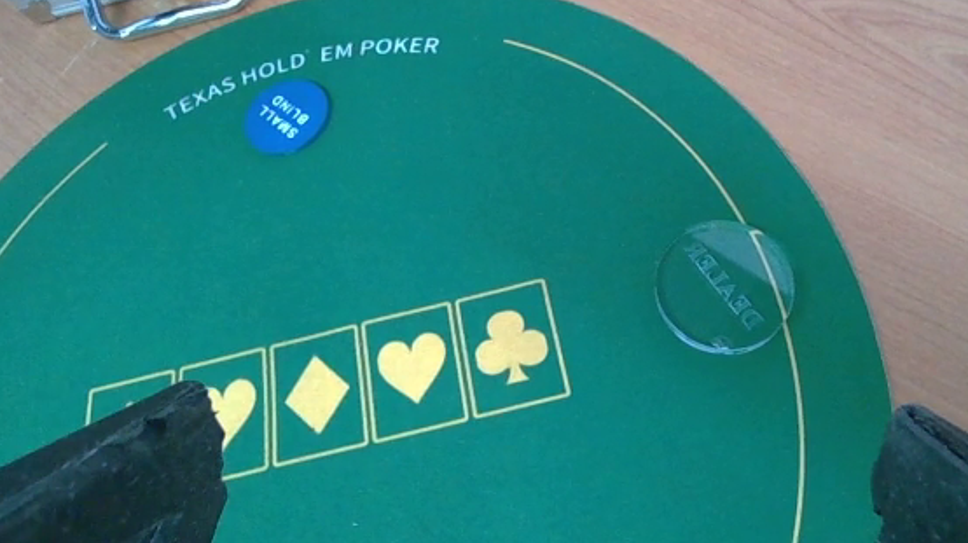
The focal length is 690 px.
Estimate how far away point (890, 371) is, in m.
0.28
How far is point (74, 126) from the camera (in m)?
0.40
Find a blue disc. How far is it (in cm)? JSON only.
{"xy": [287, 116], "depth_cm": 37.8}
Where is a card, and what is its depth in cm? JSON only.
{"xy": [411, 350], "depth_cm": 31.3}
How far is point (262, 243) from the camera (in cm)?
34.7
